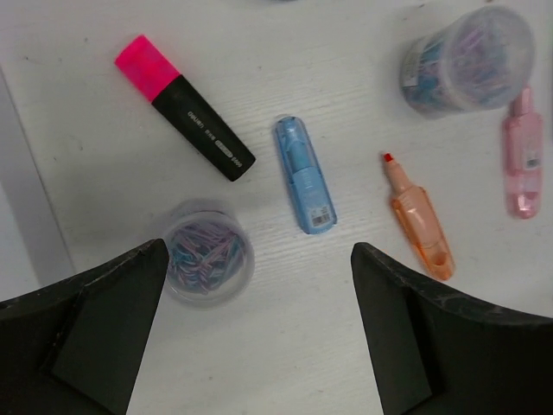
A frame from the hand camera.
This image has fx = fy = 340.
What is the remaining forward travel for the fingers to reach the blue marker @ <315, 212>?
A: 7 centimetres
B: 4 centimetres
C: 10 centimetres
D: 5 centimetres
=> A
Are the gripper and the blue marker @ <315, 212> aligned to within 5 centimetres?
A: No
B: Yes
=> A
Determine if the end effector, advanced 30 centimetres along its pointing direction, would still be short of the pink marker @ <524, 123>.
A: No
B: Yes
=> A
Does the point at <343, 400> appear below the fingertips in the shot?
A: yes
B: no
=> A
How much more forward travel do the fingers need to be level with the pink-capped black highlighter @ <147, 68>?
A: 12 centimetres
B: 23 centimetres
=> A
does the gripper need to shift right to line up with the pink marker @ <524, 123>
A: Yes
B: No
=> A
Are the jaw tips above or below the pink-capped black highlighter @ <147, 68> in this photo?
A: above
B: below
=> B
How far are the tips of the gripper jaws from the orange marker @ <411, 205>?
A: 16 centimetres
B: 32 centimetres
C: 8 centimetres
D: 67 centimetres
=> A
